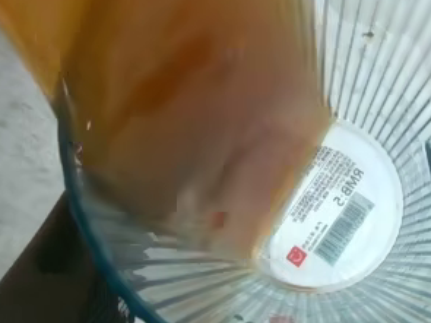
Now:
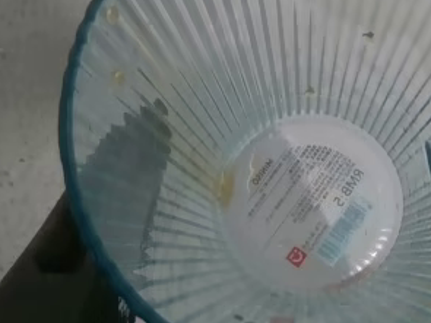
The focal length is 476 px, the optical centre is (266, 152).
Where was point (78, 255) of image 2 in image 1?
on the gripper
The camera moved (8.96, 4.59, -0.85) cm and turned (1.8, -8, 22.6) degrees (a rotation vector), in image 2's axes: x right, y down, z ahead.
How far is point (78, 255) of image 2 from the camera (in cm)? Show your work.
Same point in image 1: it moves with the camera, so can't triangulate
Depth by eye ≈ 8.4 cm
